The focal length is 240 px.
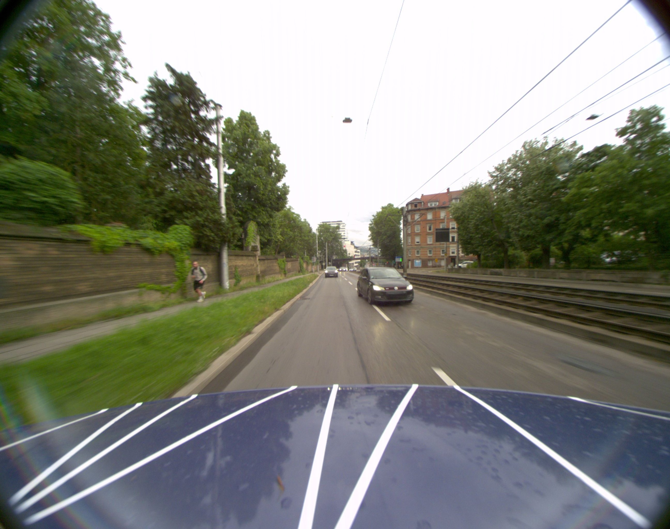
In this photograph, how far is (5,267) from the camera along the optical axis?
16.3ft

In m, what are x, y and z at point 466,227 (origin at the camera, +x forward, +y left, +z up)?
(36.52, -20.20, 6.16)

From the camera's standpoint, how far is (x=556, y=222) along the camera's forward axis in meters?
23.4

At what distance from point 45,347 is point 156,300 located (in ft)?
13.3

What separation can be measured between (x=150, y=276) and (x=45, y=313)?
10.4ft

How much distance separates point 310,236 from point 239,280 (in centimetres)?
3616

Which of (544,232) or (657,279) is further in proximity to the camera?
(544,232)

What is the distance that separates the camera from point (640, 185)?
16.0 m

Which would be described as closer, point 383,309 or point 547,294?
point 383,309

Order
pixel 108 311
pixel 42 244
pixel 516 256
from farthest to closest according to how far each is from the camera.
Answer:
pixel 516 256 → pixel 108 311 → pixel 42 244

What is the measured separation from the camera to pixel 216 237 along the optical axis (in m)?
11.5

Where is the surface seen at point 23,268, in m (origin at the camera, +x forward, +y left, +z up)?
(5.23, 6.96, -0.03)

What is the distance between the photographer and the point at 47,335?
5.34 meters

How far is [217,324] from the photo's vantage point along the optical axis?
5.73 metres

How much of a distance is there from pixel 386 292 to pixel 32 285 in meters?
9.93

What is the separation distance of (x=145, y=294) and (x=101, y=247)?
2.20m

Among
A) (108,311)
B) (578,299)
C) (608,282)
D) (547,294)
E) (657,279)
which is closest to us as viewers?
(108,311)

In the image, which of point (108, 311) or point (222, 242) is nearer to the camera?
point (108, 311)

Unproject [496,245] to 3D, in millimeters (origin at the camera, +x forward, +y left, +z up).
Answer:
(30501, -20822, 2788)

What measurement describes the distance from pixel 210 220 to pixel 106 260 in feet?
14.6

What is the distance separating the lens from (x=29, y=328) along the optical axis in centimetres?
530

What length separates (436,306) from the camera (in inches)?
323

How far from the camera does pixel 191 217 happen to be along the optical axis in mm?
10914
